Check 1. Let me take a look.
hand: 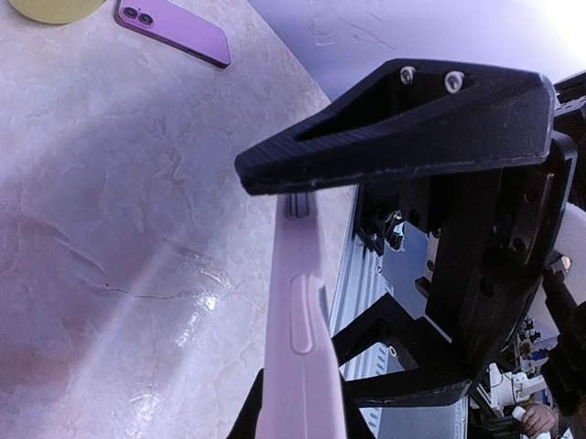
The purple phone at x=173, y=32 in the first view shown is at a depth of 0.281m.
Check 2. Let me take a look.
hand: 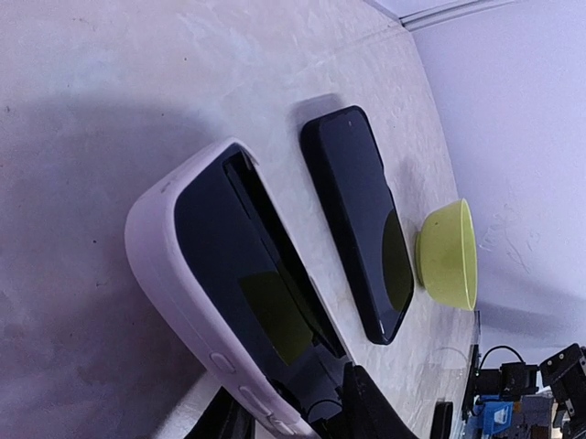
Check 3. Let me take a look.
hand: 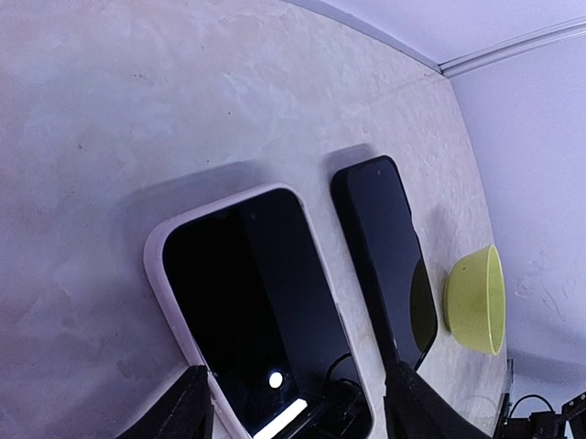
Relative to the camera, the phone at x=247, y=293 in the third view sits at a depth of 0.115m.
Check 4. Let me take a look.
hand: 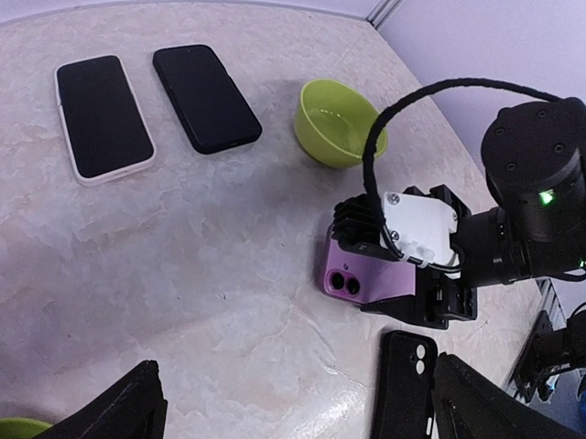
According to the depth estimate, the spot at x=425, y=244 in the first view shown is 0.686m from the camera.
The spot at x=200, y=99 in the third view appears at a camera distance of 0.129m.
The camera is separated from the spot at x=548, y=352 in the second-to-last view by 0.595m.
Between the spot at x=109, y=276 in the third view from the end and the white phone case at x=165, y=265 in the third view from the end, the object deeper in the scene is the spot at x=109, y=276 in the third view from the end.
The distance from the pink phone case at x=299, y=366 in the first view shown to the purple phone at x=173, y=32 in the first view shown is 0.343m.
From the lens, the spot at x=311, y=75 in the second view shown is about 0.184m away.
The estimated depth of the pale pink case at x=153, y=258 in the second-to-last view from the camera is 0.096m.
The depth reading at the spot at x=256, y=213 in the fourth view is 0.293m.
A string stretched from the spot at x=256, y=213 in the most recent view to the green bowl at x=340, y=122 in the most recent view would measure 0.170m.
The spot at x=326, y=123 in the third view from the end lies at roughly 0.166m from the camera.
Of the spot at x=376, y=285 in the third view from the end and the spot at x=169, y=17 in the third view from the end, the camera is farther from the spot at x=376, y=285 in the third view from the end.
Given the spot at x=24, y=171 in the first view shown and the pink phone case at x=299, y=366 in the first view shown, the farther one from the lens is the spot at x=24, y=171 in the first view shown.
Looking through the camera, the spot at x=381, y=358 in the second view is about 0.213m away.
